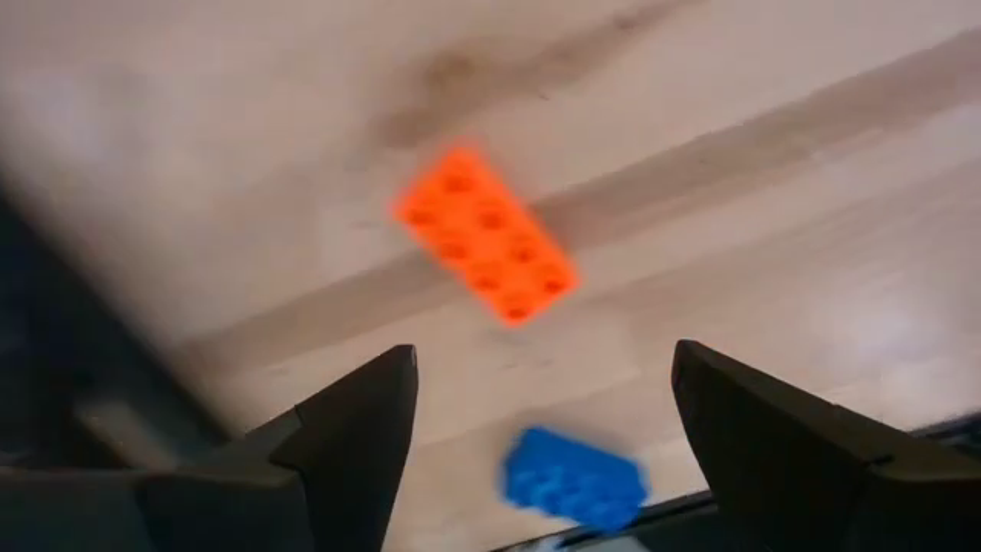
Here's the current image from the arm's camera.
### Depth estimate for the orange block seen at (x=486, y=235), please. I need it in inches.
~6.8 inches

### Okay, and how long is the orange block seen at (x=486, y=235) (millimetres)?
~68 millimetres

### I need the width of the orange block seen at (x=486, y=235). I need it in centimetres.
~3.6 centimetres

